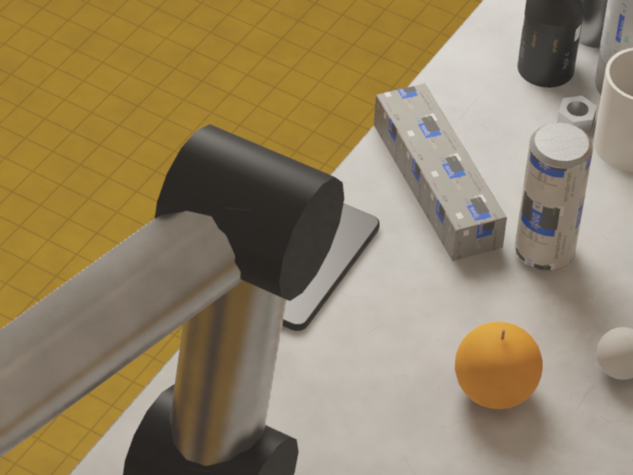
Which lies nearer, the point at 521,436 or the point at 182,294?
the point at 182,294

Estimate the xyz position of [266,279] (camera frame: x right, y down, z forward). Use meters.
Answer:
(-0.033, 0.028, 1.561)

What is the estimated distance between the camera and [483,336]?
1926mm

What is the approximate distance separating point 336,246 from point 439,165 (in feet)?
0.388

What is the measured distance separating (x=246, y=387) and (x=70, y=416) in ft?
4.985

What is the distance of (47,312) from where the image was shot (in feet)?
5.059

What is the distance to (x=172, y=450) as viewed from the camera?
1692mm

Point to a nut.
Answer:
(578, 108)

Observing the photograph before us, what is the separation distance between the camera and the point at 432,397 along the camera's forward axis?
196.2 cm

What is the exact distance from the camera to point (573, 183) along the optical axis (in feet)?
6.508

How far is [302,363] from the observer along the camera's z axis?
78.02 inches

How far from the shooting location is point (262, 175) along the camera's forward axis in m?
1.559

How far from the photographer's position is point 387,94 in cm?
215.2

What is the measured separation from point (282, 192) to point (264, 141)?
195.6 centimetres

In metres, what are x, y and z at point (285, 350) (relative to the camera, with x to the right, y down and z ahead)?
(-0.026, 0.094, 1.991)

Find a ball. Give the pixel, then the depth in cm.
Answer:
(616, 353), 195.4 cm

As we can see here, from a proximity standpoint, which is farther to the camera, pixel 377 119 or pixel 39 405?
pixel 377 119

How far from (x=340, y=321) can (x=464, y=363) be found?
0.138 metres

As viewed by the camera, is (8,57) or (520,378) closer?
(520,378)
